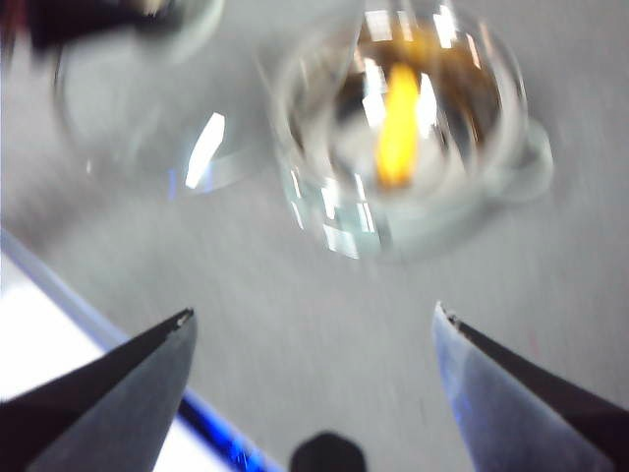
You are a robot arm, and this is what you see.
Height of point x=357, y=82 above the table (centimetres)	6
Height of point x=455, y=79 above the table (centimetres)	9
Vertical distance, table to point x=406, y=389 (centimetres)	0
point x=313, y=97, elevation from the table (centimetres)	8
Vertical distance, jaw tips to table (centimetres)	34
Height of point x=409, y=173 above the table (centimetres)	3
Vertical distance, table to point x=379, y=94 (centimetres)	4
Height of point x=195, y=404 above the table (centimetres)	0
